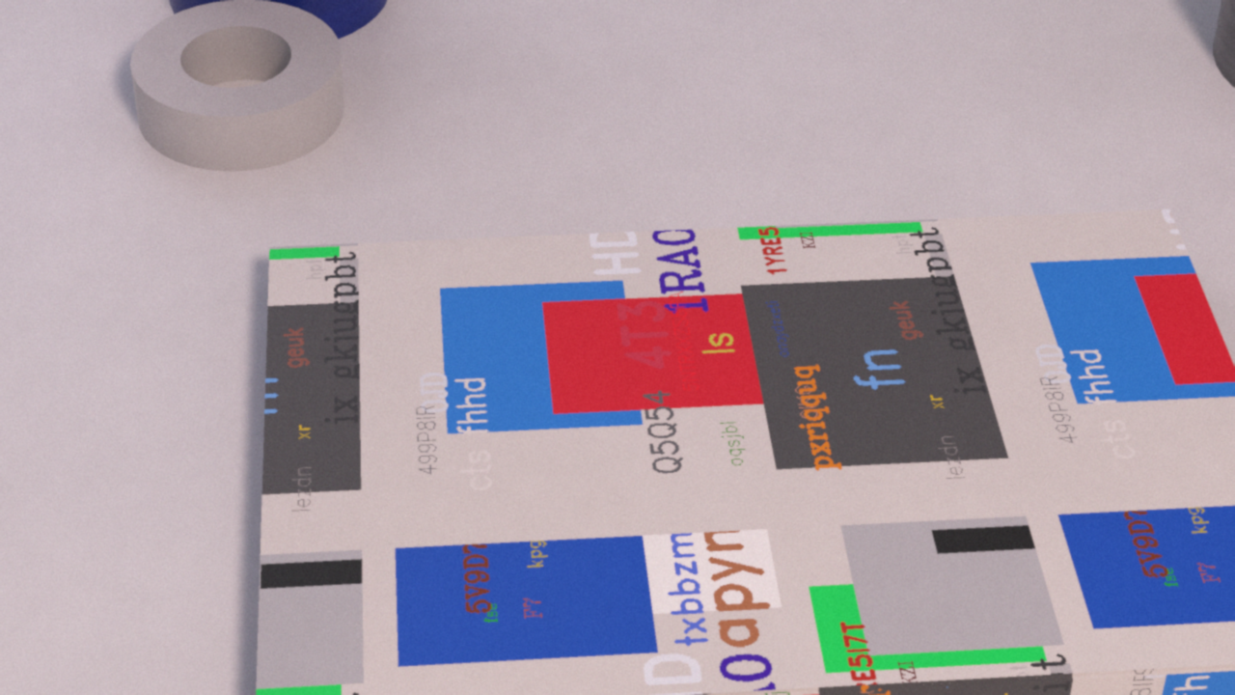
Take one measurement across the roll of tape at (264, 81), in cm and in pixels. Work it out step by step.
Physical size ≈ 5.9 cm
Edge pixels: (135, 98), (342, 72)
Size in pixels = √((342 - 135)² + (98 - 72)²) = 209 px
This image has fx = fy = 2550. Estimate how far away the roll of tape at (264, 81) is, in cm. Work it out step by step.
Depth = focal length × physical size / size in pixels = 2550 × 5.9 / 209 = 72.0 cm
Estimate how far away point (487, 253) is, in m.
0.674
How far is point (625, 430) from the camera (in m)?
0.622
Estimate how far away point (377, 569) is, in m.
0.584
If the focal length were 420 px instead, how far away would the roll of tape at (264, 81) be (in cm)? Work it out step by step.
Depth = focal length × physical size / size in pixels = 420 × 5.9 / 209 = 11.9 cm
